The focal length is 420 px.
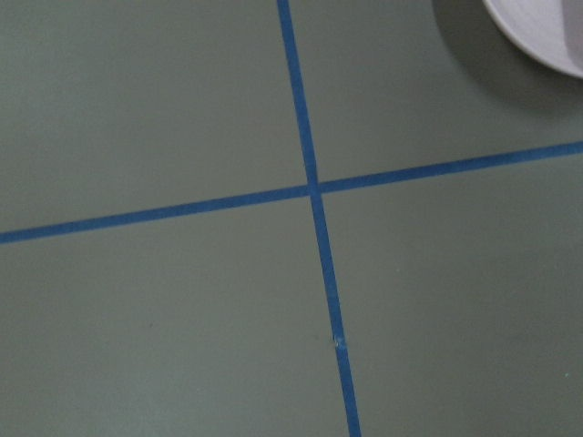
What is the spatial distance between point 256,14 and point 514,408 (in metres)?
0.393

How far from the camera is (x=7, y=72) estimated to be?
35.8 centimetres

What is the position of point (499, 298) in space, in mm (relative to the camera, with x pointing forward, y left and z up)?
(351, -172, -64)

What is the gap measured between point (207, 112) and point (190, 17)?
0.080 metres

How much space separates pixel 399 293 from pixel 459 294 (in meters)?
0.050

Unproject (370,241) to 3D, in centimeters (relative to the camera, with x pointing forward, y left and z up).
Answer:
(35.3, -6.5, -1.7)

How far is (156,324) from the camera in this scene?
361 millimetres

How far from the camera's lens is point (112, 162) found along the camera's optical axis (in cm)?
35.7

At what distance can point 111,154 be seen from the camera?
1.172 ft

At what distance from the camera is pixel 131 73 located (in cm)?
35.5

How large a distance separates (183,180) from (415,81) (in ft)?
0.686

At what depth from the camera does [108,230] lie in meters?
0.359

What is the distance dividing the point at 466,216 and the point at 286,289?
0.529 feet

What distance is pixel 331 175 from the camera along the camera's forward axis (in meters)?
0.352

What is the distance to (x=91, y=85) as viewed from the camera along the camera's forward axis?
35.6 centimetres

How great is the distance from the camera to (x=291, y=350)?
1.174 feet

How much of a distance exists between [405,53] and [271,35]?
11.1cm

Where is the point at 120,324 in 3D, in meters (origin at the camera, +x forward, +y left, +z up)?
(0.362, 0.146, -0.088)
